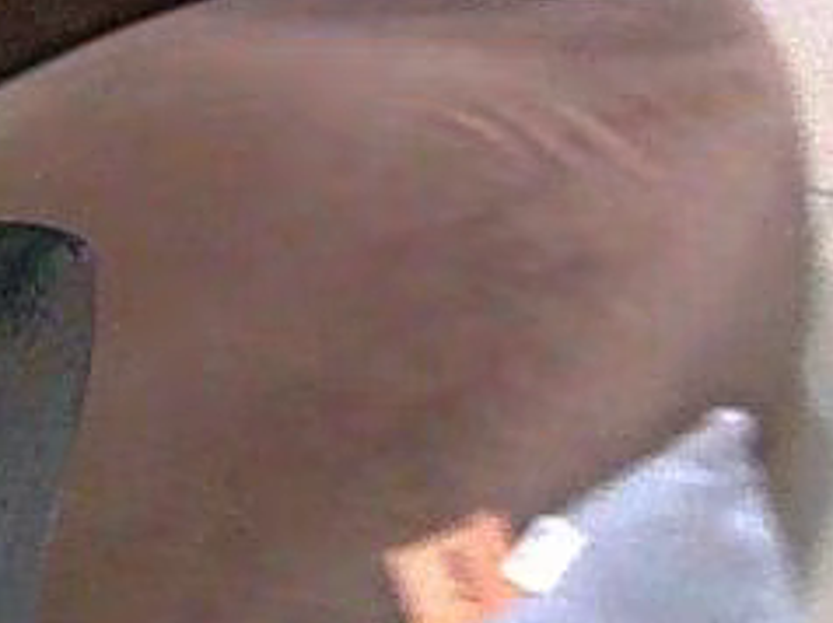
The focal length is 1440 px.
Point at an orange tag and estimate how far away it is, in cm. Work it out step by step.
Location: (446, 579)
Edges: (402, 607), (501, 563)
Span in the image = √((501 - 402)² + (607 - 563)²) = 108 px
Physical span ≈ 4.4 cm
Depth = focal length · physical span / span in the image = 1440 · 4.4 / 108 = 58.7 cm
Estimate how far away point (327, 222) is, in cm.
71.6
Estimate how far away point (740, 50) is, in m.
0.805
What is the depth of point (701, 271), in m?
0.690
